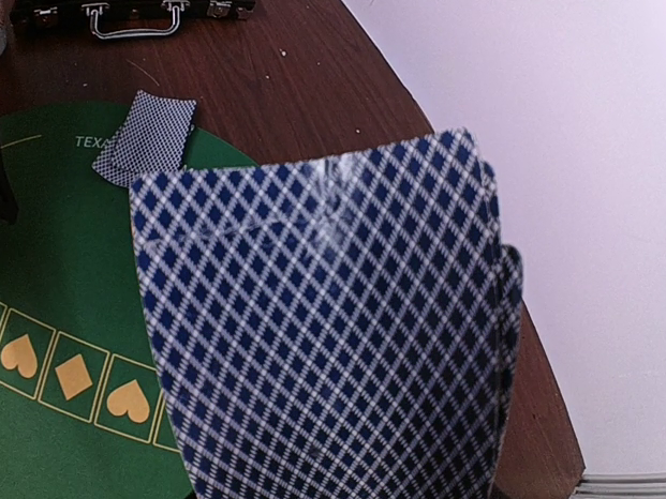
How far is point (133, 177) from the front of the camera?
26.8 cm

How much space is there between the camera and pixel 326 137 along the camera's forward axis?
0.39 meters

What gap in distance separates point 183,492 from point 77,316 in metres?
0.15

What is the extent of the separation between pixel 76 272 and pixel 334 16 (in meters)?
0.50

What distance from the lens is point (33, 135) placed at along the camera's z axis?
0.772 feet

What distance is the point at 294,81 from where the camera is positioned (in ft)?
1.29

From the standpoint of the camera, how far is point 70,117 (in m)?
0.26

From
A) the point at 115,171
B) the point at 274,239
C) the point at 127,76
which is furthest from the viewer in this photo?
the point at 127,76

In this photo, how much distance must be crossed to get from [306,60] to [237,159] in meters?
0.19

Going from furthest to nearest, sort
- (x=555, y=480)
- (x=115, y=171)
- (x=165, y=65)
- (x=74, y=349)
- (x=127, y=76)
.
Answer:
1. (x=555, y=480)
2. (x=165, y=65)
3. (x=127, y=76)
4. (x=115, y=171)
5. (x=74, y=349)

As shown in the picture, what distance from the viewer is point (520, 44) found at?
0.35 meters

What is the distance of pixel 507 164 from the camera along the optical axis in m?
0.42

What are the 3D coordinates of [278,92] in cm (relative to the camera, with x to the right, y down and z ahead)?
(-6.1, -17.5, 37.7)

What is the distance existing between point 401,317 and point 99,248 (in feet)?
0.87

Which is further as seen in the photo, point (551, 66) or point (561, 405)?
point (561, 405)

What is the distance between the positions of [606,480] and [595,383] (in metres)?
0.20

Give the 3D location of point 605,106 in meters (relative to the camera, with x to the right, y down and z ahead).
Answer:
(0.299, -0.158, 0.301)

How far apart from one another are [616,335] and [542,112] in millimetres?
297

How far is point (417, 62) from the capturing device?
47.0 cm

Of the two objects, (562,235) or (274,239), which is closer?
(274,239)

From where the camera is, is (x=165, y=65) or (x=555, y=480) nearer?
(x=165, y=65)

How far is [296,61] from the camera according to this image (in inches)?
16.11

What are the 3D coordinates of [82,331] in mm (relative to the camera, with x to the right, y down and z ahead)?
(-181, 59, 216)
